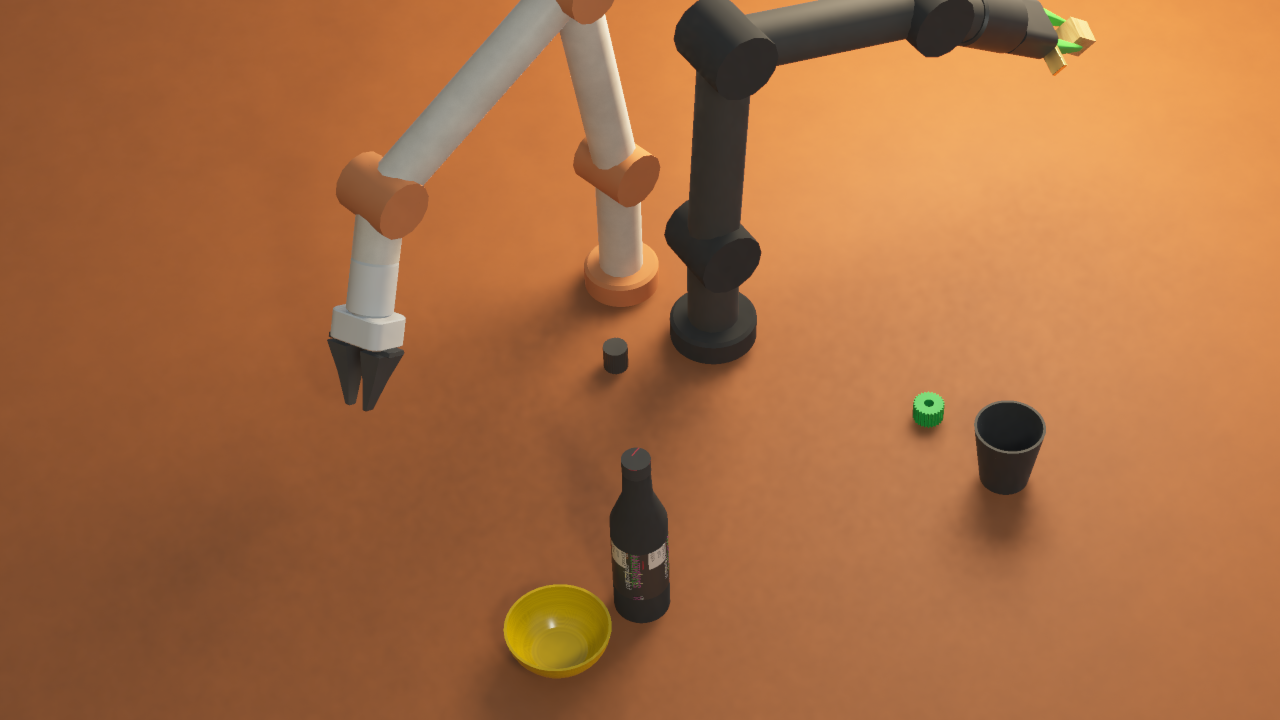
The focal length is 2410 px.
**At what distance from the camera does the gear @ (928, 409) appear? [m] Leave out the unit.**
2.71

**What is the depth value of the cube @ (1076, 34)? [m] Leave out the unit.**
2.81

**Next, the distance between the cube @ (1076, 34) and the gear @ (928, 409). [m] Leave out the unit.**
0.48

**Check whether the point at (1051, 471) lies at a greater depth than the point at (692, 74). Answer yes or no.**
no

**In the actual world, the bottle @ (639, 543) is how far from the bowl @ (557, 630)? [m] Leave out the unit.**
0.16

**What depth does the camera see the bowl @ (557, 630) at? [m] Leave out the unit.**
2.54

